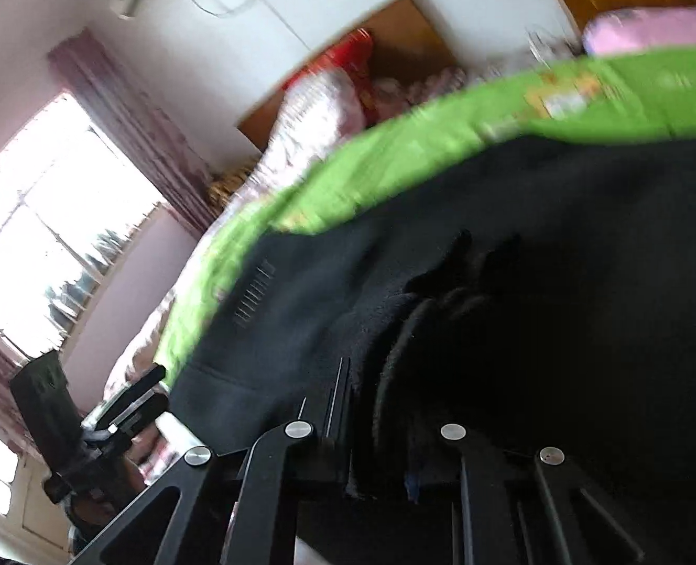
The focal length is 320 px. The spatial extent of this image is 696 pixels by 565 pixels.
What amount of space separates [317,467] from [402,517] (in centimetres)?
7.7

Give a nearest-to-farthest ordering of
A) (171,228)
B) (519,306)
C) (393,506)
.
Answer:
1. (393,506)
2. (519,306)
3. (171,228)

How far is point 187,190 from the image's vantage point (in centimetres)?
216.2

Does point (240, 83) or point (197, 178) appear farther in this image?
point (197, 178)

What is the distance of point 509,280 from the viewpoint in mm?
150

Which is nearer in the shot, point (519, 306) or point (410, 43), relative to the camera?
point (519, 306)

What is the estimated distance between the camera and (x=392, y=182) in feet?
1.161

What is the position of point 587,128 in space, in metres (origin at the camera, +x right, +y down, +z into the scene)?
(0.204, -0.137, 0.199)

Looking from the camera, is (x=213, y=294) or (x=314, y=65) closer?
(x=213, y=294)

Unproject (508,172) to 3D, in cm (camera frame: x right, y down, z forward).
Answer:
(11.1, -7.8, 19.7)

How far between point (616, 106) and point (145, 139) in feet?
8.733

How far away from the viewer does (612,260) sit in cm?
11.6

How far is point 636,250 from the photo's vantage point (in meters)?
0.108

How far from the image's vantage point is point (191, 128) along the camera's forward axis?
2.235 m

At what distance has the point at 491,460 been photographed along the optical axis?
2.49 inches

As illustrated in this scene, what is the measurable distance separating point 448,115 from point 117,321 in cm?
235.8

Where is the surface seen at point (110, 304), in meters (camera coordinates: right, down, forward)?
(-1.698, 0.142, 1.848)

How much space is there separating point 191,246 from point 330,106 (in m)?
1.665

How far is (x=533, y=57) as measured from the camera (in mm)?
888

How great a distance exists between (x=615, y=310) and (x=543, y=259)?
0.161 feet

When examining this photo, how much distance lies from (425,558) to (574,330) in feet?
0.382

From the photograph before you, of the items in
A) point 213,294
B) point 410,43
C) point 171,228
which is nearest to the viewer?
point 213,294

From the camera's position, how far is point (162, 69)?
1.792m
